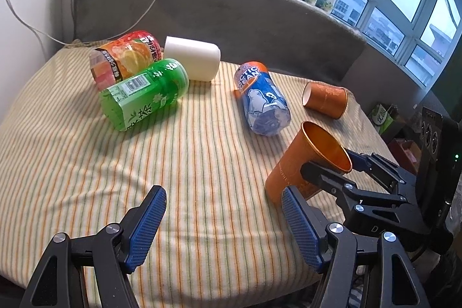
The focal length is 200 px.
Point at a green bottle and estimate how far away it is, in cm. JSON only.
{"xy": [144, 93], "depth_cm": 22.0}
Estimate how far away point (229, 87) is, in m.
0.366
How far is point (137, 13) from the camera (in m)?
0.363
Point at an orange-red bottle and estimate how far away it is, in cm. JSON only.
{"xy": [121, 60], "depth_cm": 23.1}
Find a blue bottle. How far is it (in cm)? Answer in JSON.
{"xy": [262, 103], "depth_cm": 26.3}
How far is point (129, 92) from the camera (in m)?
0.207
